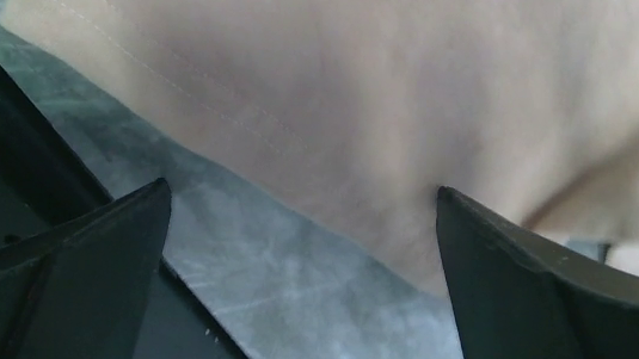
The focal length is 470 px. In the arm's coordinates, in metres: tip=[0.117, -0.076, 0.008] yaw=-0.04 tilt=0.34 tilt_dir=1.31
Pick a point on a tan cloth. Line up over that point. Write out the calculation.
Tan cloth: at (367, 29)
Going straight down, the gripper lands at: (300, 185)
Offset right in the image ≈ 0.019 m
Offset up in the image ≈ 0.052 m
Image right, in the arm's axes = (cos(yaw), sin(yaw)) = (cos(-0.04), sin(-0.04)) = (0.999, -0.040)
Image up, in the arm's axes = (-sin(yaw), cos(yaw)) = (0.040, 0.999)
Move = offset right × image right + offset up × image up = 0.019 × (0.999, -0.040) + 0.052 × (0.040, 0.999) = (0.021, 0.051) m
Target = tip + move = (0.117, -0.076) + (0.021, 0.051) = (0.138, -0.025) m
Length of the move = √(0.021² + 0.051²) = 0.055 m
Lined up already (within 0.02 m)? 0.055 ≥ 0.02, so no
